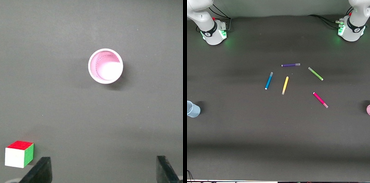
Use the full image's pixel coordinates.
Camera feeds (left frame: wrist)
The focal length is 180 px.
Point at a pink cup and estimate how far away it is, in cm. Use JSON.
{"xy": [105, 65], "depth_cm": 55.4}
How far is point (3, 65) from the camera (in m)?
0.574
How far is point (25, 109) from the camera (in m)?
0.590
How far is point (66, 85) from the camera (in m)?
0.572
